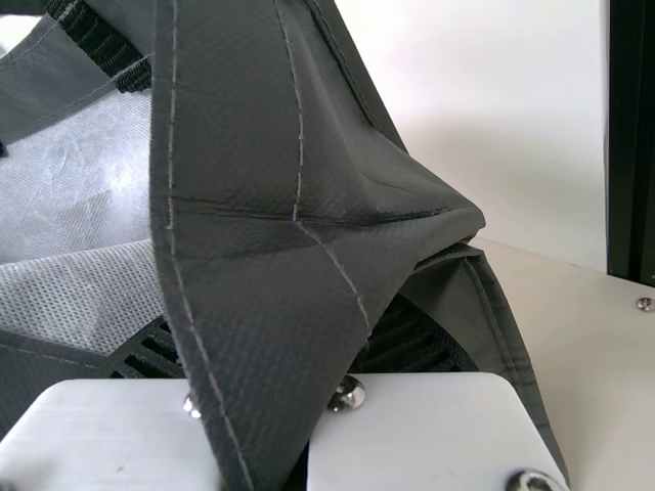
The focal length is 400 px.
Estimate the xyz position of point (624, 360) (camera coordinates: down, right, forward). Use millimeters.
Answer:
(92, 236, 316)

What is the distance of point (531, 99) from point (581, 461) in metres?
0.263

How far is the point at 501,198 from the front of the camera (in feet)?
1.260

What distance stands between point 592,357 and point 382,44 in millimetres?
313

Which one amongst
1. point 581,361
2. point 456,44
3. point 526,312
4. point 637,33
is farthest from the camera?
point 526,312

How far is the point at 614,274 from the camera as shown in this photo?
0.360m

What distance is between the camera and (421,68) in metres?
0.328

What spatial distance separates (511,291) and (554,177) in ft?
0.412

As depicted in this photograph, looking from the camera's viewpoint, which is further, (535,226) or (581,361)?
(535,226)

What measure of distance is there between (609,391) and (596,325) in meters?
0.057

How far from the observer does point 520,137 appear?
314 mm

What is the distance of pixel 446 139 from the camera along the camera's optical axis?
0.372 meters

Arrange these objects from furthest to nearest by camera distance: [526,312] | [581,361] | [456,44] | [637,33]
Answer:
[526,312]
[581,361]
[456,44]
[637,33]

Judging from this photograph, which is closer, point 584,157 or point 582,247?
point 584,157

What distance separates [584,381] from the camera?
1.047ft

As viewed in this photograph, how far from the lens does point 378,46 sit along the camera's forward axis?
1.119 ft

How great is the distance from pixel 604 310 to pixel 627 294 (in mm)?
25

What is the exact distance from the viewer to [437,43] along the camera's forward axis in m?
0.299

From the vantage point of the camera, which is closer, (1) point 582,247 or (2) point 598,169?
(2) point 598,169

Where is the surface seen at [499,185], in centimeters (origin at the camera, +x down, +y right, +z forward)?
(-5.5, 16.0, 37.3)

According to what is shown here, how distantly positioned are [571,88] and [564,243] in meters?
0.168

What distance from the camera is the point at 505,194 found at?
37.8cm

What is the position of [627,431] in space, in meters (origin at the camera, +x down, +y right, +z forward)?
(0.135, 0.217, 0.288)
